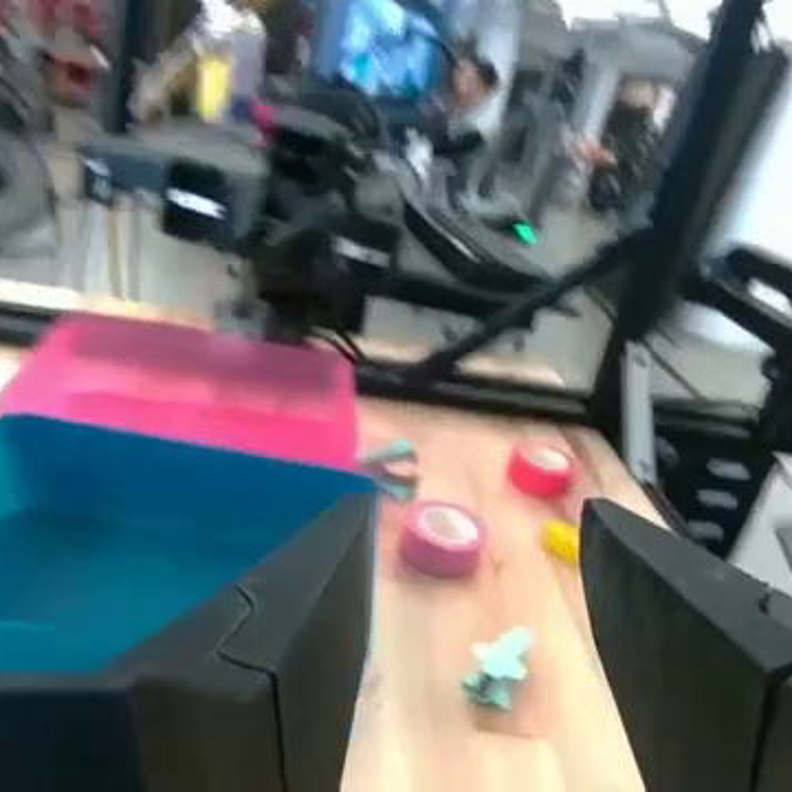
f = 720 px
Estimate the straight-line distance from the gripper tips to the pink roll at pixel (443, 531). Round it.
roughly 37 cm
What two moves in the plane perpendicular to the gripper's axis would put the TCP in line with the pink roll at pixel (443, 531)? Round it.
1 cm to the right / 19 cm down
